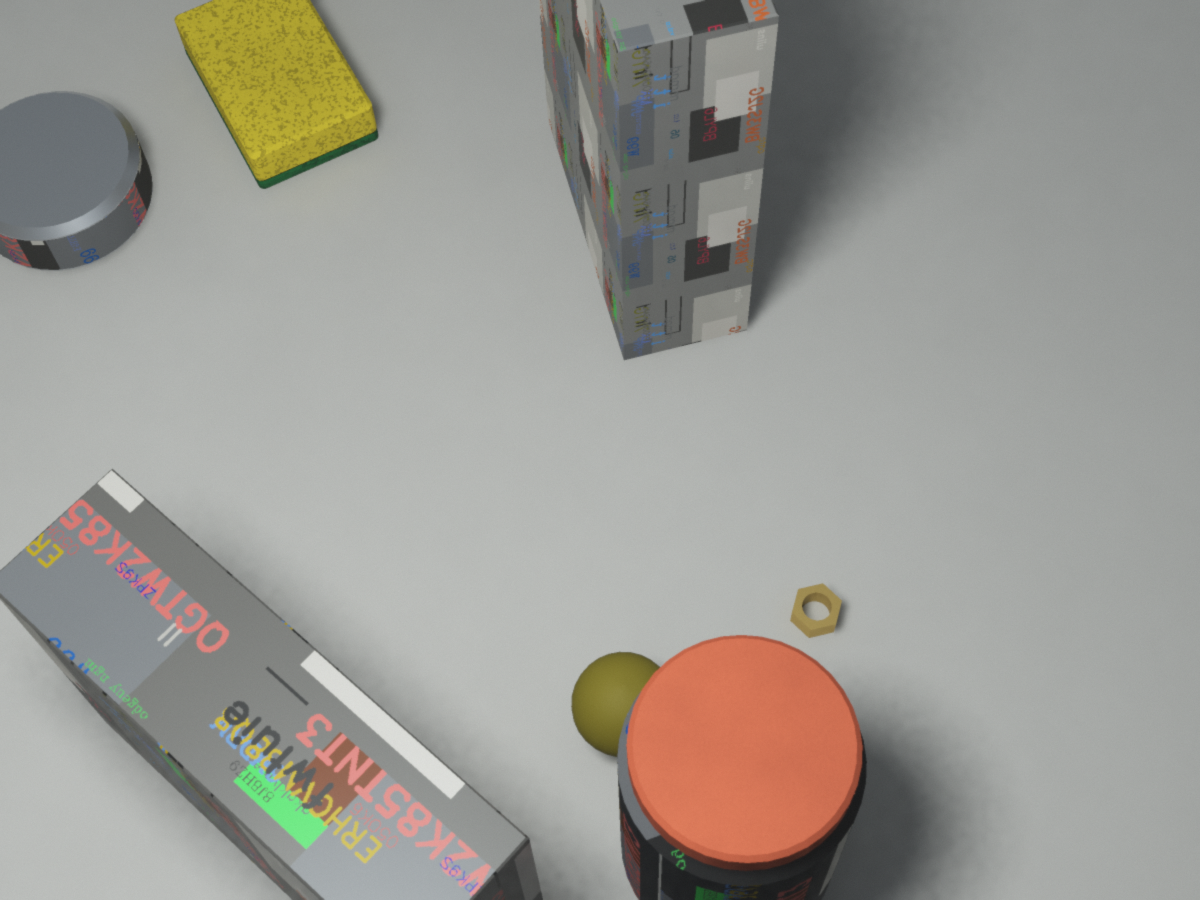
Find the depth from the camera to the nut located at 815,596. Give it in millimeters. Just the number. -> 778
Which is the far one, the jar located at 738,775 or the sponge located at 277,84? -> sponge
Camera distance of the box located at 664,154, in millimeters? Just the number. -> 700
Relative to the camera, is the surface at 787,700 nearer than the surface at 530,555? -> yes
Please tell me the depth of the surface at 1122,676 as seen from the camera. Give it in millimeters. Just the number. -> 765
